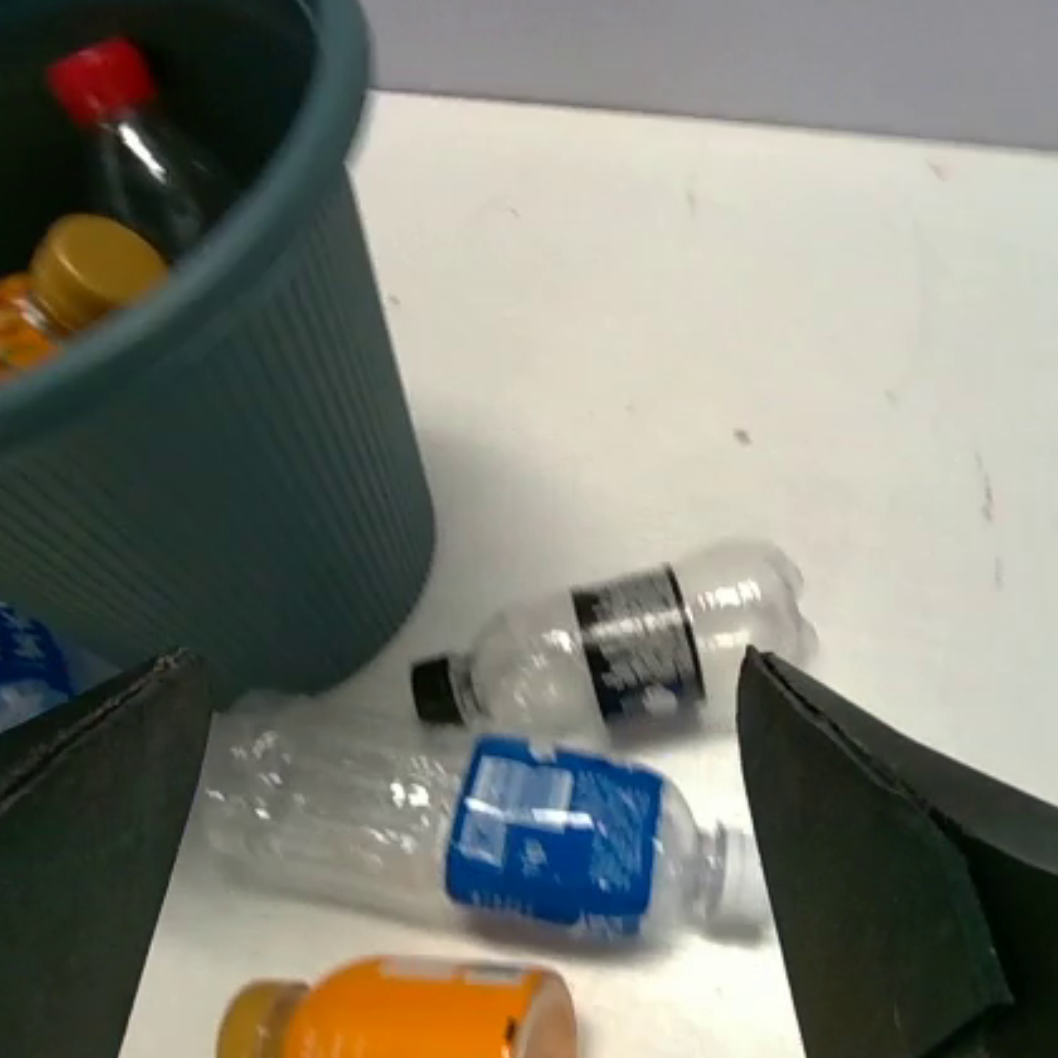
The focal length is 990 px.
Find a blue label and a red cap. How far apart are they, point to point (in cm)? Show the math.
Blue label: pixel (552, 835), depth ≈ 33.1 cm
Red cap: pixel (99, 84), depth ≈ 33.5 cm
Offset in the image plane ≈ 29.9 cm
Depth offset = 33.5 - 33.1 = 0.4 cm
Distance = √(offset in the image plane² + depth offset²) = √(29.9² + 0.4²) = 29.9 cm
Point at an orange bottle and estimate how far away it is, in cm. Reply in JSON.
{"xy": [437, 1056], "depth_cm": 29.5}
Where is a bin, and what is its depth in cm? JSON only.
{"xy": [200, 482], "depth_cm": 27.8}
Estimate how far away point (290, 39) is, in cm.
30.4
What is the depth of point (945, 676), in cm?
39.9
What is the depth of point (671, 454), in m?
0.470
